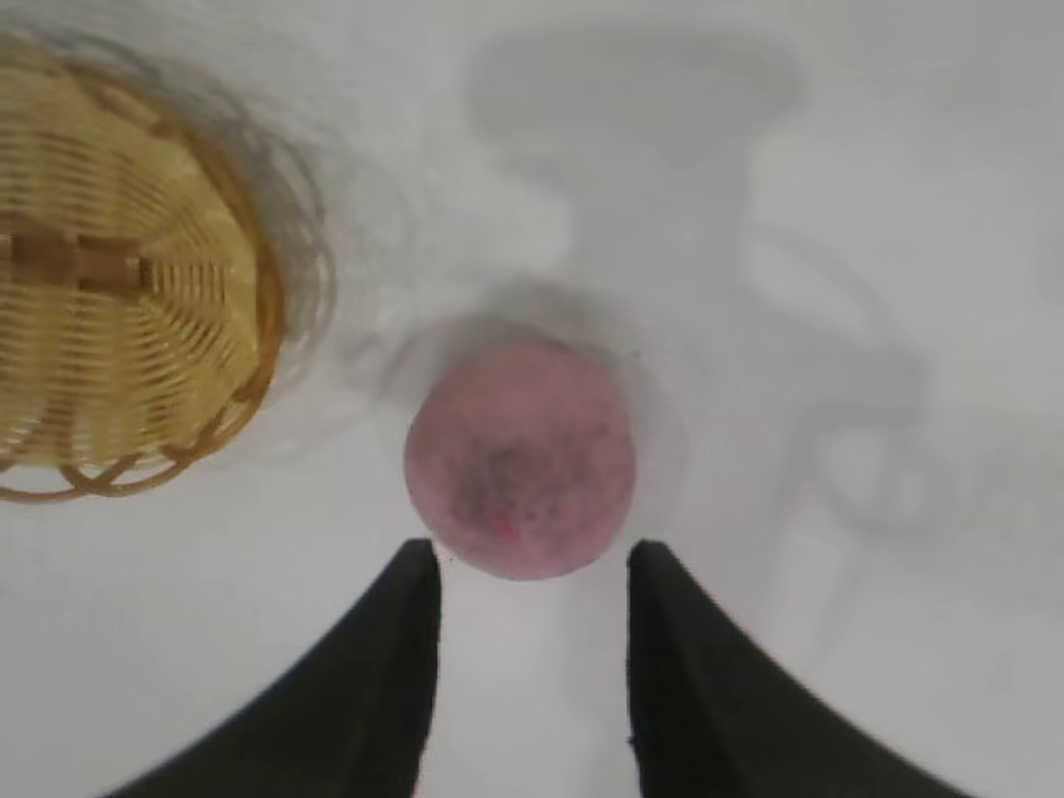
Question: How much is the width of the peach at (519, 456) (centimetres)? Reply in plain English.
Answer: The breadth of the peach at (519, 456) is about 6.1 centimetres.

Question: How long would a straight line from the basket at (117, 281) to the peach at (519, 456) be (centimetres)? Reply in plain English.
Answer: As the crow flies, the basket at (117, 281) to the peach at (519, 456) is 12.5 centimetres.

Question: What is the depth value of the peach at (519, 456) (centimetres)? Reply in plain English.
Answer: The peach at (519, 456) appears at a camera distance of 20.7 centimetres.

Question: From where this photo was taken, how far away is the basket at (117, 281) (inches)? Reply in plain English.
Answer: The range from the camera to the basket at (117, 281) is 9.4 inches.

